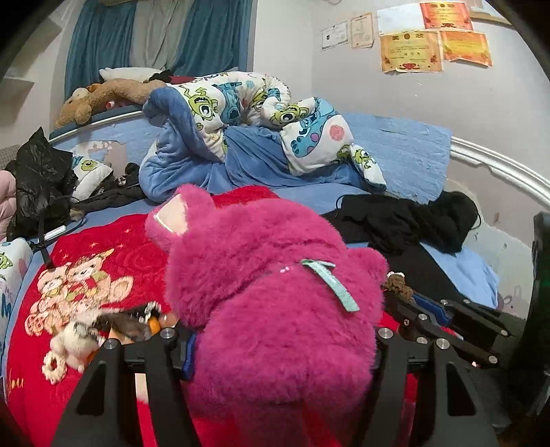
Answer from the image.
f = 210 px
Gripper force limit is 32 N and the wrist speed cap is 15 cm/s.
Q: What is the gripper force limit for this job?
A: 32 N
Q: What distance separates the spot at pixel (158, 262) from the camera?
A: 17.8 inches.
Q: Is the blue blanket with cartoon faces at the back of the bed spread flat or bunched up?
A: Bunched up
Q: How far does the camera sit from the pale teal ribbon tag seen at (329, 283)?
A: It's 2.9 inches away.
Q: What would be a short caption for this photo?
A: Pink plush toy held above a bed
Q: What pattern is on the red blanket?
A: It has cartoon bears and flowers printed on it.
